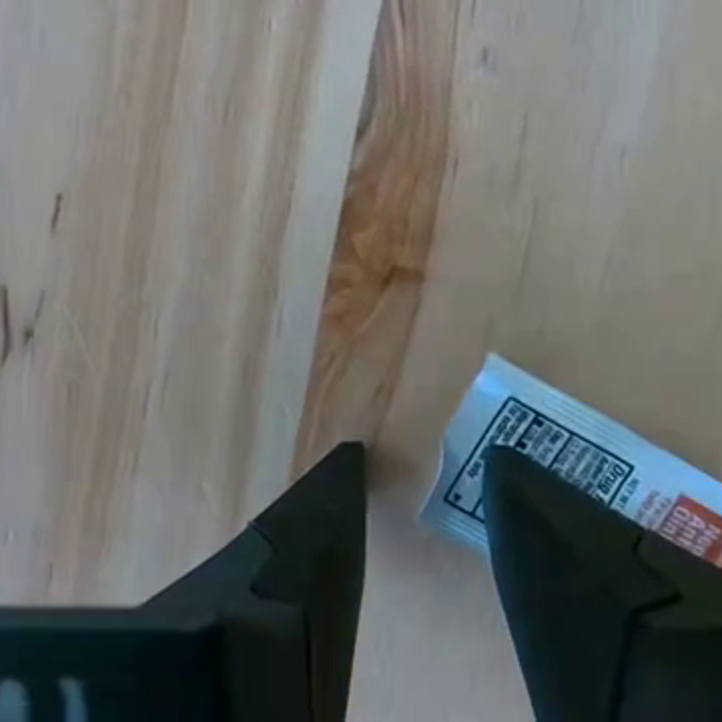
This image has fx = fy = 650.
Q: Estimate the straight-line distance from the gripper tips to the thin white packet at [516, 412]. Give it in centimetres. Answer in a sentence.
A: From the end effector fingertips to the thin white packet at [516, 412] it is 1.8 cm.
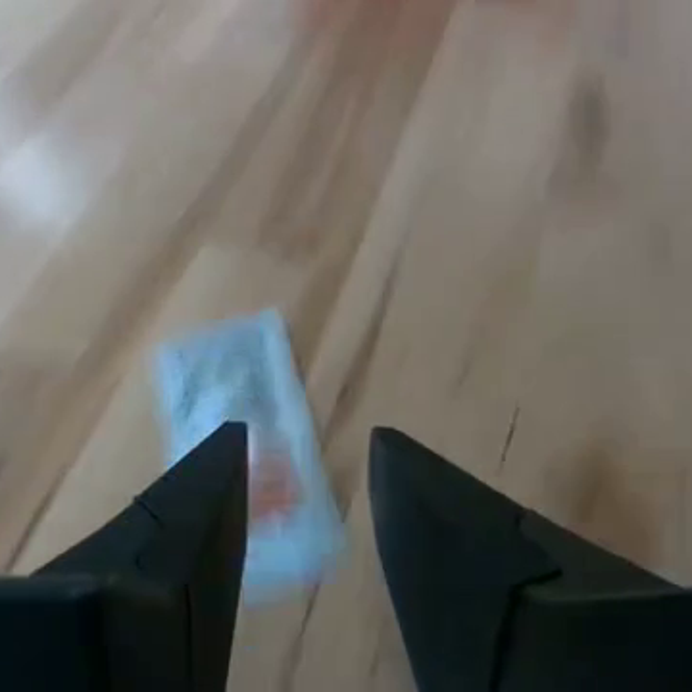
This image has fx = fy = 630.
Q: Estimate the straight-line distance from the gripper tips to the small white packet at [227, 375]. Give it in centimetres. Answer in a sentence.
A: From the end effector fingertips to the small white packet at [227, 375] it is 4.7 cm.
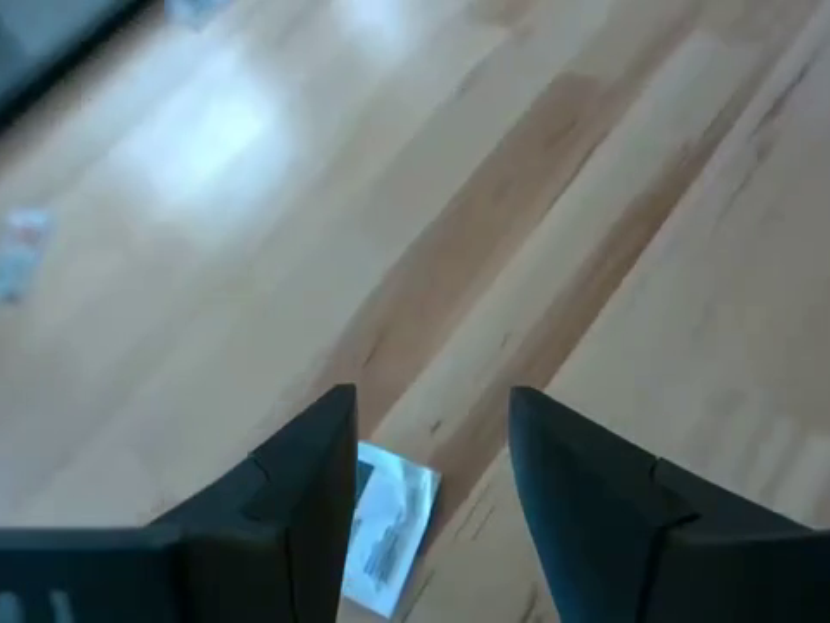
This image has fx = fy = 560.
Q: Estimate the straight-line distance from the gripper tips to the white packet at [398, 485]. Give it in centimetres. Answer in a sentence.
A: From the end effector fingertips to the white packet at [398, 485] it is 10.9 cm.
